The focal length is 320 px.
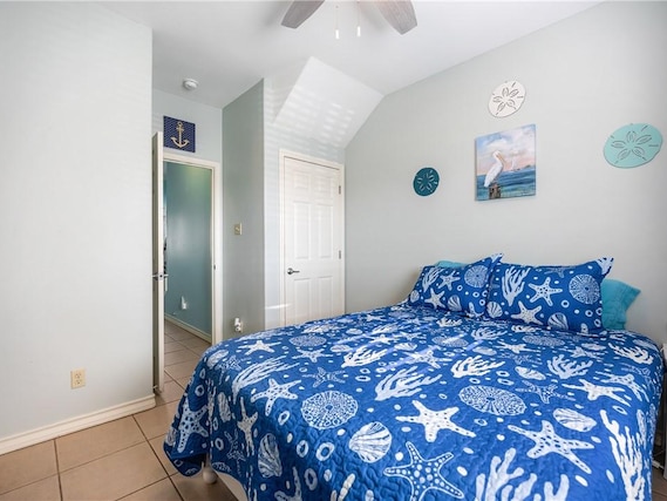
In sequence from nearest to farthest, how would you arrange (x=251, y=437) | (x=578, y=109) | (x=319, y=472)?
1. (x=319, y=472)
2. (x=251, y=437)
3. (x=578, y=109)

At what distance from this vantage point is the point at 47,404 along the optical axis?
1872 mm

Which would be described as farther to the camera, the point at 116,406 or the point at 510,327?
the point at 116,406

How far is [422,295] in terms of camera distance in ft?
7.46

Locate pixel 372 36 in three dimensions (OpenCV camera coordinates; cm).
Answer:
(29, -159, 236)

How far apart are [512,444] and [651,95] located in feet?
7.32

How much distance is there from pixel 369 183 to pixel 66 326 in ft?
8.97

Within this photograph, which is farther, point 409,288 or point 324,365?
point 409,288

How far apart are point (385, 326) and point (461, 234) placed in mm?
1270

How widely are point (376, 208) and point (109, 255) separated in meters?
2.32

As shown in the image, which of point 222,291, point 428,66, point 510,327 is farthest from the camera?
point 222,291

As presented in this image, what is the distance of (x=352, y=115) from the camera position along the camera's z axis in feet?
10.8

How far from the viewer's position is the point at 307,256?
329 centimetres

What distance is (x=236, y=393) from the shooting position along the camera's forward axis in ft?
3.64

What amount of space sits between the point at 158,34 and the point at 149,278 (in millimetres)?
1761

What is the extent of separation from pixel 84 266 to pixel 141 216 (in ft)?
1.49

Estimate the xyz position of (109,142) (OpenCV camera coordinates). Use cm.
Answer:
(-145, -70, 205)

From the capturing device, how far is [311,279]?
333 centimetres

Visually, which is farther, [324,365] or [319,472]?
[324,365]

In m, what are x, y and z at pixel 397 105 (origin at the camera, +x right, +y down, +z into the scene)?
(0.63, -1.42, 3.11)

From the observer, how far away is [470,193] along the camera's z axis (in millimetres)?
2573

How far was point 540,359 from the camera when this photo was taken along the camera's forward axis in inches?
50.6

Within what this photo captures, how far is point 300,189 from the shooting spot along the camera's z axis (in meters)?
3.23
